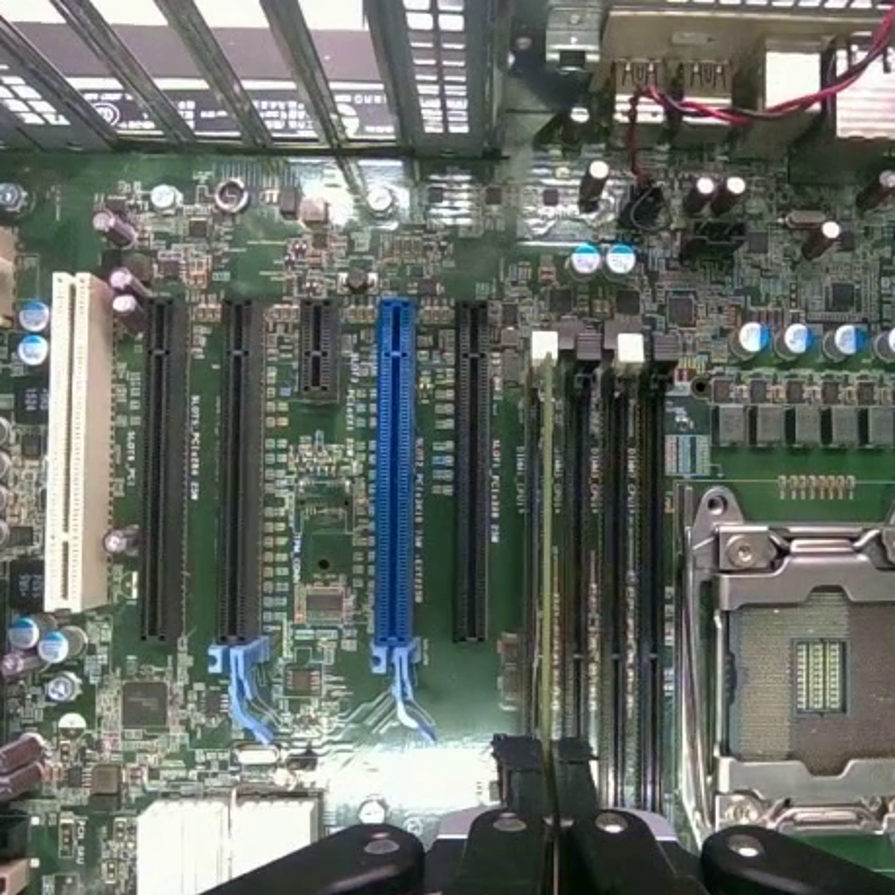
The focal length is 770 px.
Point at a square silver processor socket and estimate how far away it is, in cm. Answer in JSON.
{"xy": [821, 665], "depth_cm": 20.8}
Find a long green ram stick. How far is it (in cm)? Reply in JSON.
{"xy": [548, 548], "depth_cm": 20.6}
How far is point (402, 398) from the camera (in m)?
0.203
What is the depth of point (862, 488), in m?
0.213
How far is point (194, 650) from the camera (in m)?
0.205
